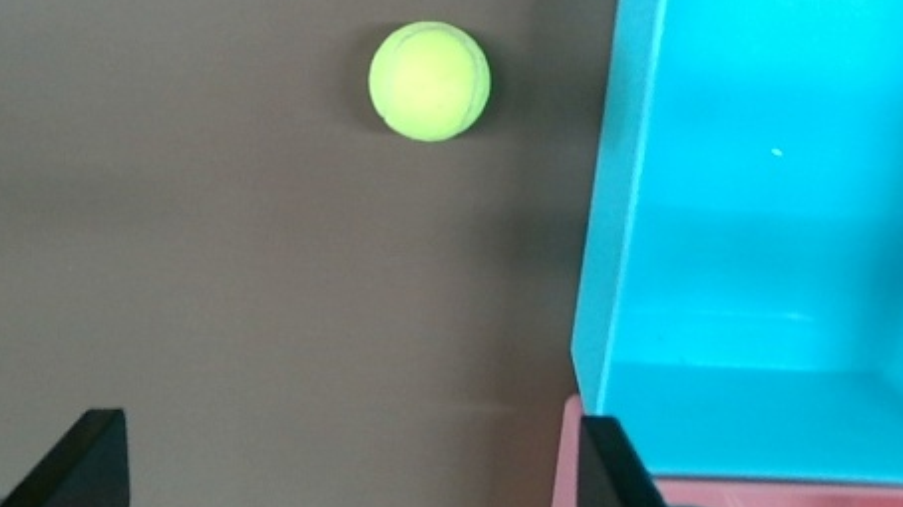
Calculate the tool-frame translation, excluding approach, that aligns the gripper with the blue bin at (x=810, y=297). right 10.9 inches; down 2.9 inches
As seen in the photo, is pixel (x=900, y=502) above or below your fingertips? below
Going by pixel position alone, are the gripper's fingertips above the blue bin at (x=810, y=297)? no
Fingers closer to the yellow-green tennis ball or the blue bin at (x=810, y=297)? the yellow-green tennis ball
